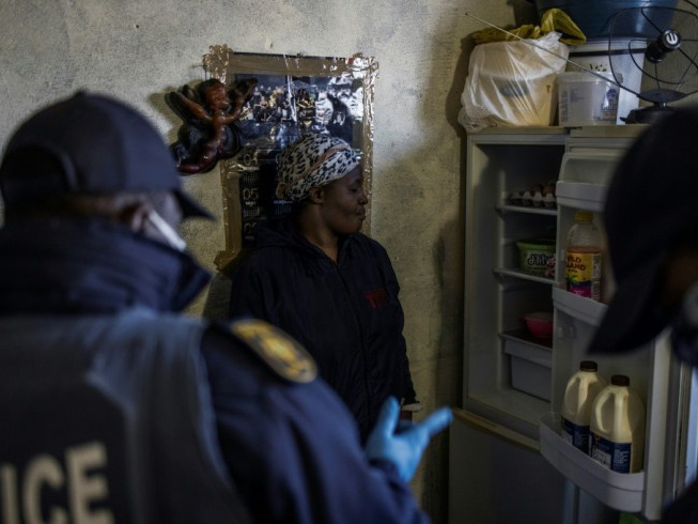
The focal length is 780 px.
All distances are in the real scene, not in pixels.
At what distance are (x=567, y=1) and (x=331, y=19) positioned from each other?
0.77 m

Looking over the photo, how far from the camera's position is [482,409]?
9.12 feet

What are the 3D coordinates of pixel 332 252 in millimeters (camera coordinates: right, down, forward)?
(-49, -28, 2369)

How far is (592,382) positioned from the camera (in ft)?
6.64

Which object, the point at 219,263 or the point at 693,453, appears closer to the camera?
the point at 693,453

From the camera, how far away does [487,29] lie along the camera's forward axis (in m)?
2.65

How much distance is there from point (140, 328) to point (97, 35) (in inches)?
57.7

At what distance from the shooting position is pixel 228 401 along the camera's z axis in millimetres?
865

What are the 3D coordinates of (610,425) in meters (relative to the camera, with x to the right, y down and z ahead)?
(0.65, 0.40, 1.93)

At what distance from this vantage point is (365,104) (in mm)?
2560

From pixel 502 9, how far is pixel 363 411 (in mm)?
1536

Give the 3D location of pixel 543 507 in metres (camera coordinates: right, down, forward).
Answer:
(0.63, 0.79, 2.51)

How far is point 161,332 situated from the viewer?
2.82 feet

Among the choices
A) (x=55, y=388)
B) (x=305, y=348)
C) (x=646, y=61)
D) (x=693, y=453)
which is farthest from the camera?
(x=646, y=61)

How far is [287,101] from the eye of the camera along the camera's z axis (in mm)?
2405

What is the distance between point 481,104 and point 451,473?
1.33 meters

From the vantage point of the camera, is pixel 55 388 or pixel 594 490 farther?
pixel 594 490

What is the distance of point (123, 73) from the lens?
213cm

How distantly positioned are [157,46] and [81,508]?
5.29 ft

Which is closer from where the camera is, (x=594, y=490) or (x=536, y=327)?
(x=594, y=490)

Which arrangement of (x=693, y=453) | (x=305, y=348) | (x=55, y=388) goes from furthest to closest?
(x=305, y=348)
(x=693, y=453)
(x=55, y=388)

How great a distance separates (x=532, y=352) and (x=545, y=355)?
0.22 ft

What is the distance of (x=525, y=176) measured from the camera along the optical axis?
281cm
